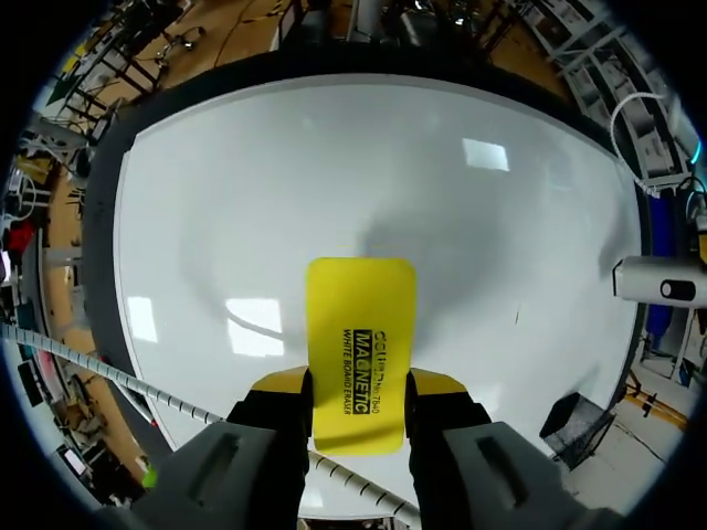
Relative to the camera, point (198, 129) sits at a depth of 164 millimeters.
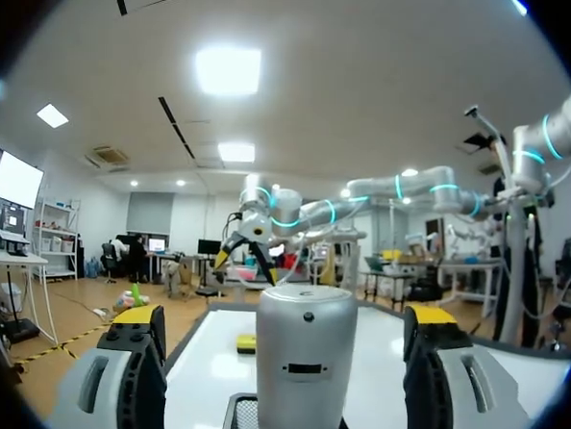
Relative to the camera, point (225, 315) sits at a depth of 572 millimeters.
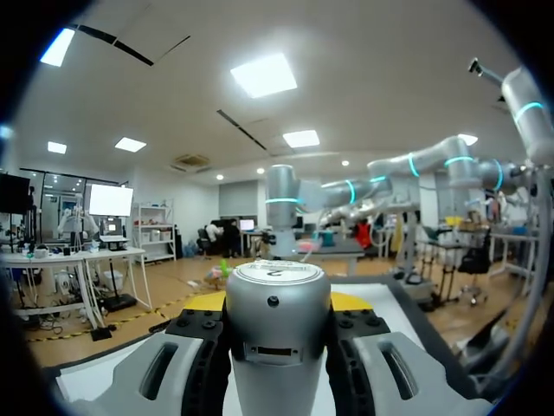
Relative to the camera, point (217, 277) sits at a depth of 2517 millimeters.
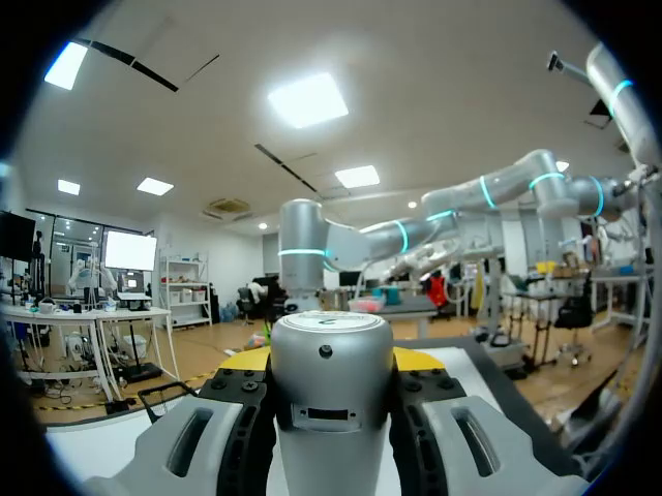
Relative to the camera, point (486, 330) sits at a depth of 1782 millimeters.
